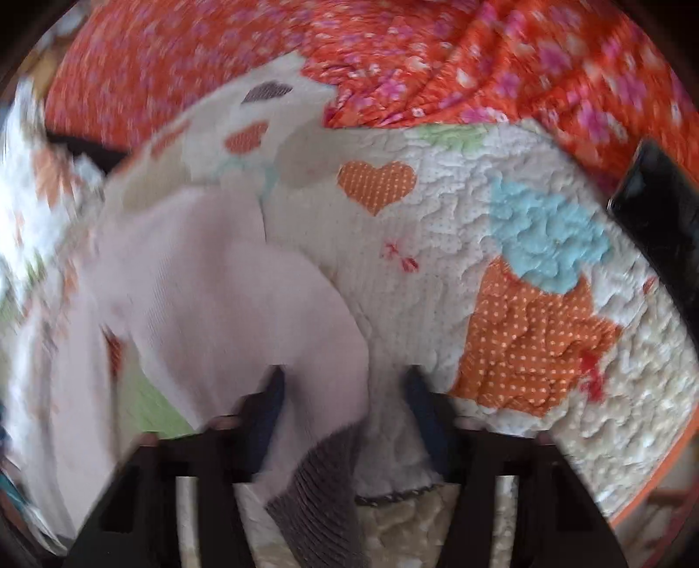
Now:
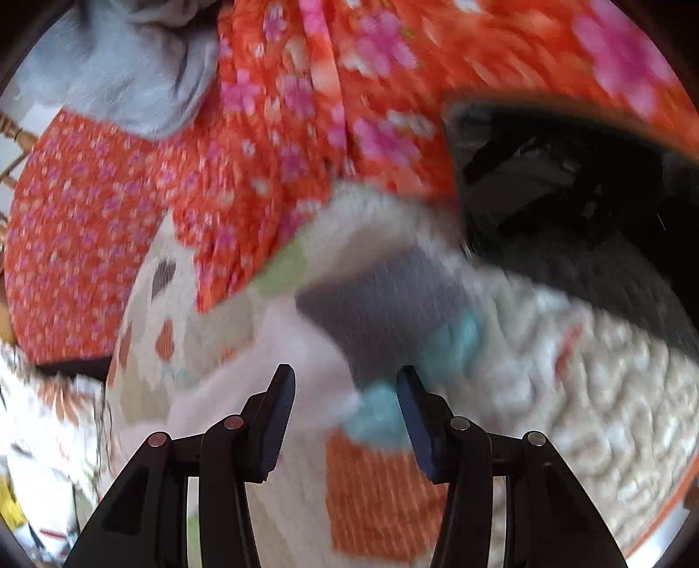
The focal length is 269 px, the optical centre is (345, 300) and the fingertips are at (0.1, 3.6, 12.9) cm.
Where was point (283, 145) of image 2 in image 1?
[507, 70]
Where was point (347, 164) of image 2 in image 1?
[551, 114]
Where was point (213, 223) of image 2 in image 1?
[383, 74]
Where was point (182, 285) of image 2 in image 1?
[299, 103]
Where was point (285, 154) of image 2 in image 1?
[503, 76]
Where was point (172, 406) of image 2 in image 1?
[228, 196]
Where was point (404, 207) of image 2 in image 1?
[567, 161]
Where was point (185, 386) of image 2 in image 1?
[262, 180]
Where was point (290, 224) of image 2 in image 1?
[473, 116]
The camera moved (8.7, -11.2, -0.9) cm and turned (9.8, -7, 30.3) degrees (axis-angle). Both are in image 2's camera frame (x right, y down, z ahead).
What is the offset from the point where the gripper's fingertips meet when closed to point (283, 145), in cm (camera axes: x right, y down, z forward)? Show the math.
Match in image 1: (507, 70)
Lens distortion: too large to triangulate
Estimated depth ≈ 16.8 cm
Right of the camera ≈ -4.5 cm
Down from the camera ≈ -11.3 cm
From the fingertips = (right, down, depth) - fingertips = (-4.5, -11.3, 16.8) - (0.1, 3.6, 12.9) = (-4.6, -14.9, 3.9) cm
Between the fingers? no
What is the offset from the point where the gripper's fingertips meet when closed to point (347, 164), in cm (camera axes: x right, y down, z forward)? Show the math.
Match in image 1: (551, 114)
Lens distortion: too large to triangulate
Estimated depth ≈ 15.8 cm
Right of the camera ≈ 0.1 cm
Down from the camera ≈ -8.8 cm
From the fingertips = (right, down, depth) - fingertips = (0.1, -8.8, 15.8) - (0.1, 3.6, 12.9) = (0.0, -12.4, 2.9) cm
Between the fingers? no
